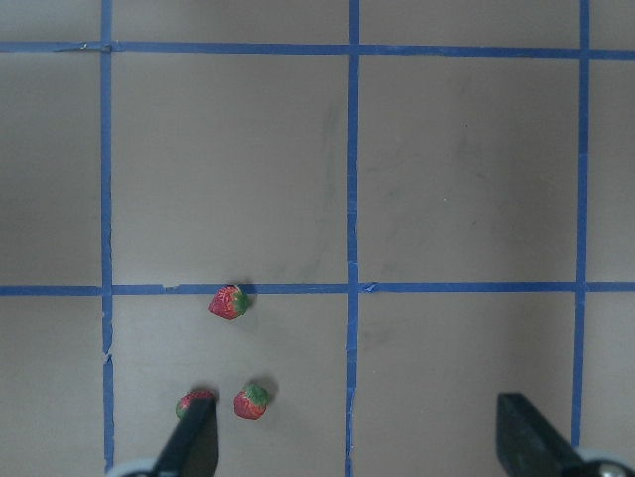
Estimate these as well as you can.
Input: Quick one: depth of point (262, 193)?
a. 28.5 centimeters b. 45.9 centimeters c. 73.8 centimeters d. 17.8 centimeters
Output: b
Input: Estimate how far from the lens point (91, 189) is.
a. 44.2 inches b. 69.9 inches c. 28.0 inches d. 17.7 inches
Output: d
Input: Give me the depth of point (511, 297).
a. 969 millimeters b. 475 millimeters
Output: b
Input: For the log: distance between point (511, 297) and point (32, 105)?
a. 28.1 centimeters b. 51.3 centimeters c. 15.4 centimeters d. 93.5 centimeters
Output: b
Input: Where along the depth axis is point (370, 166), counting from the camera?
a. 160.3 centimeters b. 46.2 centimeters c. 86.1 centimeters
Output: b
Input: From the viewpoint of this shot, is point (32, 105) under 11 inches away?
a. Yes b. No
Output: b
